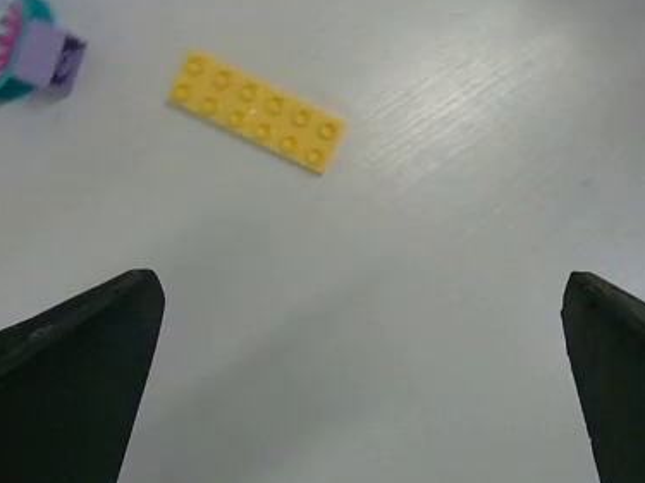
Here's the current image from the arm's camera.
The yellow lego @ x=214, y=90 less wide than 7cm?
yes
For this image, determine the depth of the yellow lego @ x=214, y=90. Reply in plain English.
The estimated depth of the yellow lego @ x=214, y=90 from the camera is 14.5in.
